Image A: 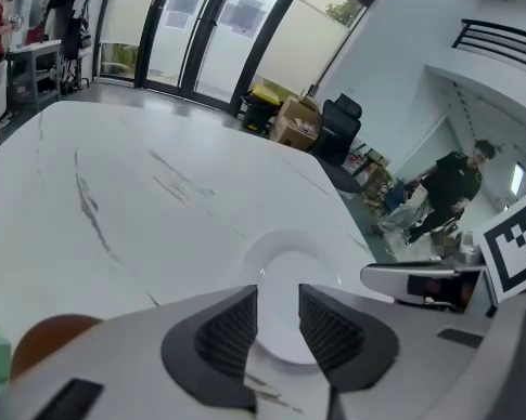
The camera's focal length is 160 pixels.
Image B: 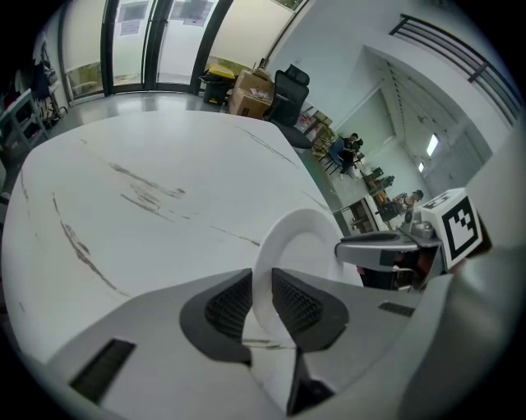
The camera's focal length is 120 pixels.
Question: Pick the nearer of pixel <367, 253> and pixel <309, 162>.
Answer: Pixel <367, 253>

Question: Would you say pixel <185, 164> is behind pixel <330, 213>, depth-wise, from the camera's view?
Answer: No

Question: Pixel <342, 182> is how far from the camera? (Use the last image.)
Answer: 285.7 cm

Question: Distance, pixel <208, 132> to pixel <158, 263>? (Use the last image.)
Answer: 23.2 cm

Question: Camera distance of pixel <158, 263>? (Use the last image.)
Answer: 9.9 cm

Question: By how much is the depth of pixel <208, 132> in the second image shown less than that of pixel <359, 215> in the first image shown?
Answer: 206.0 cm

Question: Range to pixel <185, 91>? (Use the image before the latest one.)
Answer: 202.0 cm

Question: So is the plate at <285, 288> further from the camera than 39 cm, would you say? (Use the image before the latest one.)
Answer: No

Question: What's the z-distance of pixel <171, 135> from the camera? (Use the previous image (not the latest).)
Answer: 26.0 cm

